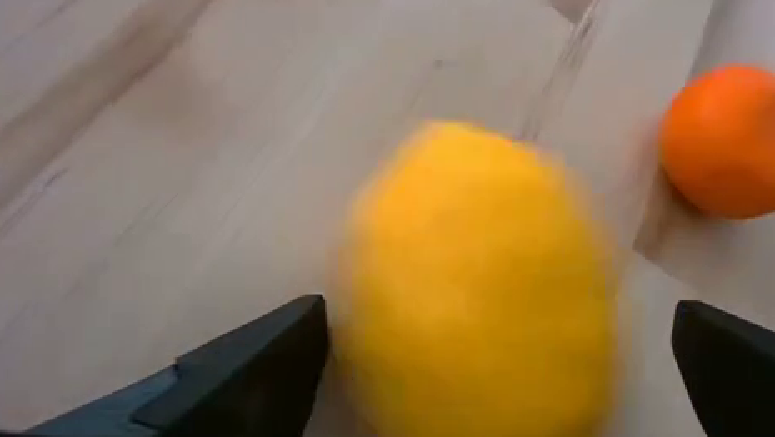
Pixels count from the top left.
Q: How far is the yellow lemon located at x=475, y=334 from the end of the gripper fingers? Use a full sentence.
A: From the fingertips, the distance to the yellow lemon located at x=475, y=334 comes to 0.031m.
